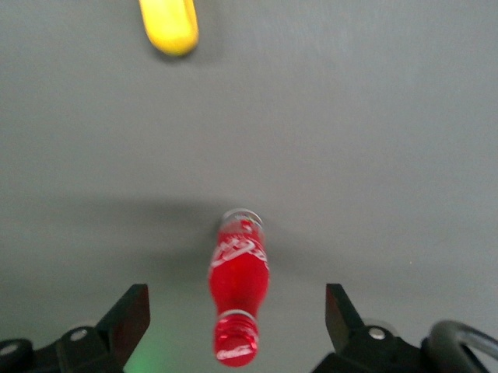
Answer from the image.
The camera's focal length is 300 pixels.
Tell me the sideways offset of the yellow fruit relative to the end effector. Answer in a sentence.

The off-center distance of the yellow fruit from the gripper centerline is 6 cm to the left.

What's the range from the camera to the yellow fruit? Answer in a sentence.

Seen from the camera, the yellow fruit lies at a depth of 26 cm.

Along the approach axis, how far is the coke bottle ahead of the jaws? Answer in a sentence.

Ignoring sideways offset, the coke bottle is ahead of the fingertips along the gripper's pointing direction by 4 cm.

